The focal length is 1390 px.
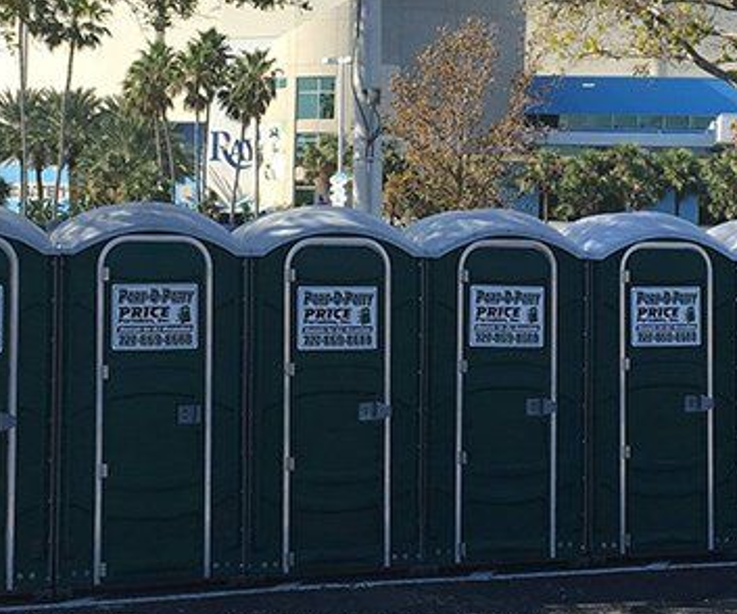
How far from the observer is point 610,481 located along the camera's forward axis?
9.37m

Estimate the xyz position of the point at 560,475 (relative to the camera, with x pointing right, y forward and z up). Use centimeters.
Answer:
(126, 924, -110)

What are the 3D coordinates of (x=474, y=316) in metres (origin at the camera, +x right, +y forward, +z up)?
(0.69, 9.01, -0.06)

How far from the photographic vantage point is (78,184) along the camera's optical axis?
216ft

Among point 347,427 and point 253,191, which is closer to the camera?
point 347,427

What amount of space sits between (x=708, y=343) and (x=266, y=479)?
3.21m

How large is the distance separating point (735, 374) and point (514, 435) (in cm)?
170

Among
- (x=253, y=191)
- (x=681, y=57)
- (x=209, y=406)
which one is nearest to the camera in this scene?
(x=209, y=406)

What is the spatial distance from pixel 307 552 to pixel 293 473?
50cm

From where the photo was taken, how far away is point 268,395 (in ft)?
28.1

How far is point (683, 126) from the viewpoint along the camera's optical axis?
71.0 meters

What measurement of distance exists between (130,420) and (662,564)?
375 cm

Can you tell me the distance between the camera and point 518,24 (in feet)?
235

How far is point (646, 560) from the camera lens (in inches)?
374

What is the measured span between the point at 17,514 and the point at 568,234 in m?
4.12

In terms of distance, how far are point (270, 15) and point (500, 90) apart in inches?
741

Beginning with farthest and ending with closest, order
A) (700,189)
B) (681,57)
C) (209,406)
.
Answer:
(700,189)
(681,57)
(209,406)

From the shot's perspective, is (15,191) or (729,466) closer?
(729,466)

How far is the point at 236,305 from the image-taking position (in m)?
8.48

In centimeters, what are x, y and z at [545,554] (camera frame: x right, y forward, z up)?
(116, 918, -161)

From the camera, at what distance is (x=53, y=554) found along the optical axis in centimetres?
805

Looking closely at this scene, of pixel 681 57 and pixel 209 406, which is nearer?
pixel 209 406

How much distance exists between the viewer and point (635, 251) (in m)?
9.37
